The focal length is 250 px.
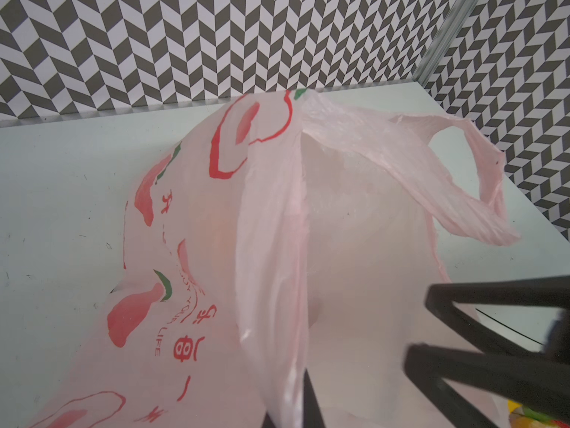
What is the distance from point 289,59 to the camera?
50.0 cm

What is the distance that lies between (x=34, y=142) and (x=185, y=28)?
0.879 feet

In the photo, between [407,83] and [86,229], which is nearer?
[86,229]

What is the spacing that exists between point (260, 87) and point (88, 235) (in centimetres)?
39.2

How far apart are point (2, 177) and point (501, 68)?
928mm

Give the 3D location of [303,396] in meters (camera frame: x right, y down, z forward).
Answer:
(0.005, 0.051, 0.073)

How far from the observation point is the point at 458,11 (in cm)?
61.2

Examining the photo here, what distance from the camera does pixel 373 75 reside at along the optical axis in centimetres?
63.8

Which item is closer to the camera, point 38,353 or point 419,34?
point 38,353

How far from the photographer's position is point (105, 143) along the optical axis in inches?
14.41

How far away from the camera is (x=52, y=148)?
0.34 m

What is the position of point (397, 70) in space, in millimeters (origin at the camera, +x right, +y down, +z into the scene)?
(284, -341, 667)

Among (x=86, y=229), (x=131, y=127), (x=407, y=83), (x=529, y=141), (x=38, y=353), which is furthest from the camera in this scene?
(x=407, y=83)

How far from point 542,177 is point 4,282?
3.018ft

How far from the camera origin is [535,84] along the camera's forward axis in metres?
0.55

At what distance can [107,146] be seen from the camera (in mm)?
363

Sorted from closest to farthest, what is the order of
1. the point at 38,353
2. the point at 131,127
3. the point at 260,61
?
1. the point at 38,353
2. the point at 131,127
3. the point at 260,61

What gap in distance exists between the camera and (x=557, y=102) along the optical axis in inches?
20.84

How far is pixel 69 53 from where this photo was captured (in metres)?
0.34

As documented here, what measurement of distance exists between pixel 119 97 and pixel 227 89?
18.6 centimetres

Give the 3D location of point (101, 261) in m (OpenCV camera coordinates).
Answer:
(-0.212, 0.052, 0.274)

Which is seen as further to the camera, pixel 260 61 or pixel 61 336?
pixel 260 61

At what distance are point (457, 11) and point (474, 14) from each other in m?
0.04
